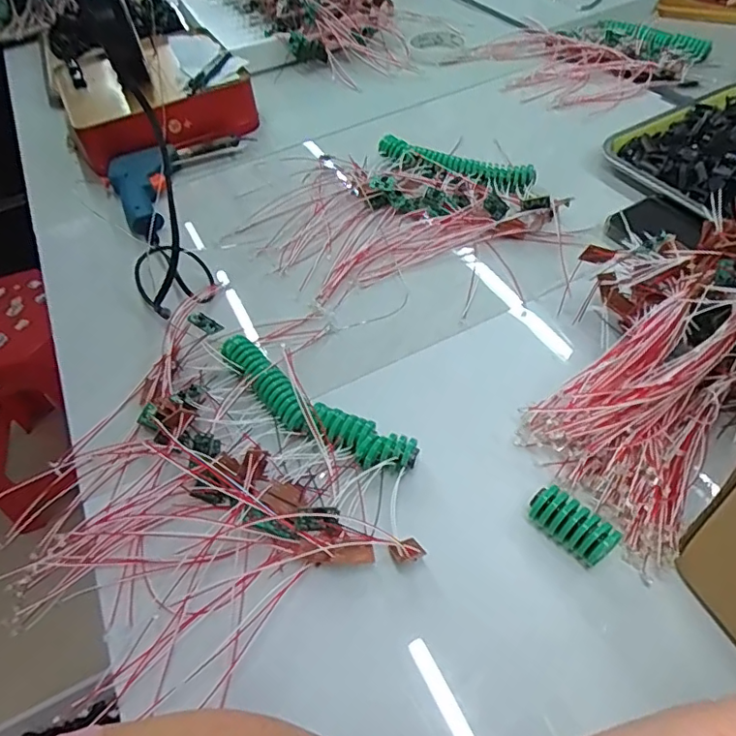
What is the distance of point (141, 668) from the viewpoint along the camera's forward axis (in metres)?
0.338

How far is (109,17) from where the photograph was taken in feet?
2.197

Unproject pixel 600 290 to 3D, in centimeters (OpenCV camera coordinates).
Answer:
(20.1, -6.7, 47.2)

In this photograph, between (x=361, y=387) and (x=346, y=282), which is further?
(x=346, y=282)

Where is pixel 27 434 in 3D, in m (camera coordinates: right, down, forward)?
(-0.886, 0.173, 1.428)

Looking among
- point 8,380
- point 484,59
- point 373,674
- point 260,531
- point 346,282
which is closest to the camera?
point 373,674

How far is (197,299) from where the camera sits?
52.3cm

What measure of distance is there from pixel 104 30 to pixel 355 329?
0.534 meters

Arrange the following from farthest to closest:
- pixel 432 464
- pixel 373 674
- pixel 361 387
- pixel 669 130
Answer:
pixel 669 130 → pixel 361 387 → pixel 432 464 → pixel 373 674

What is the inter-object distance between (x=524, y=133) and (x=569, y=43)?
225 millimetres

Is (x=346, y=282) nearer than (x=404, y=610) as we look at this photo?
No

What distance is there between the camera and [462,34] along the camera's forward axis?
0.857m

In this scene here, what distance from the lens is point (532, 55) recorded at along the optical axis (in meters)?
0.807

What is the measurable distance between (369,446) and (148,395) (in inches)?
8.14

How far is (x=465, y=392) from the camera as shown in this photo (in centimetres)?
45.1

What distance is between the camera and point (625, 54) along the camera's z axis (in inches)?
29.55

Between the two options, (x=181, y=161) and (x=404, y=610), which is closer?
(x=404, y=610)

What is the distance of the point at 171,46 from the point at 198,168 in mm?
157

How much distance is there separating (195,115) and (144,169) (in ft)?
0.310

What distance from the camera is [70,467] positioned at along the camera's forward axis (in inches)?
17.55

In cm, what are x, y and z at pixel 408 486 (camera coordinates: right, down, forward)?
(2.9, 8.5, 39.1)

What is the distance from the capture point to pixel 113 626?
35.8 centimetres

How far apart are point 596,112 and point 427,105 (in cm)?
22.0
